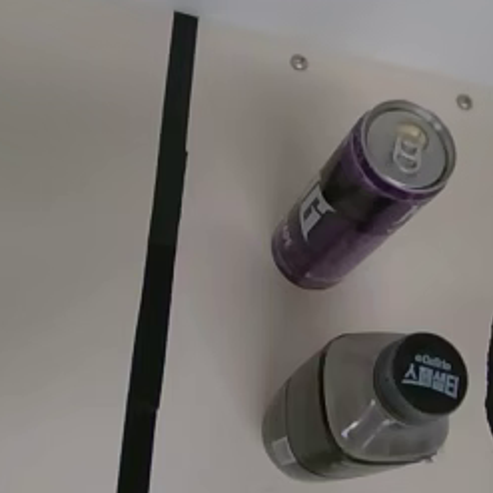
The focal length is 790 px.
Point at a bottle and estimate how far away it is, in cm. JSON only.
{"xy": [364, 408], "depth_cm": 36.5}
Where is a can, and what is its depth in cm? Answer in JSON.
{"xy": [394, 162], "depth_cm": 40.2}
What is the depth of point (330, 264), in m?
0.491
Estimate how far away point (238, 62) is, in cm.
57.8
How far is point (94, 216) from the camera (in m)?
0.502
